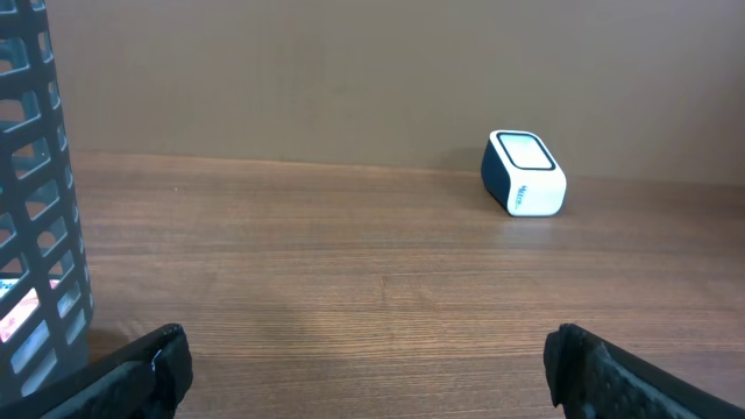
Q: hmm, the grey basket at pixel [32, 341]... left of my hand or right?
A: My answer: left.
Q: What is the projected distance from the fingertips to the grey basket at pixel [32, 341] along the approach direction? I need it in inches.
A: Approximately 3.0in.
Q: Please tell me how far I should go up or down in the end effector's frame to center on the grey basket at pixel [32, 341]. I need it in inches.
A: You'd move 3.0in down.
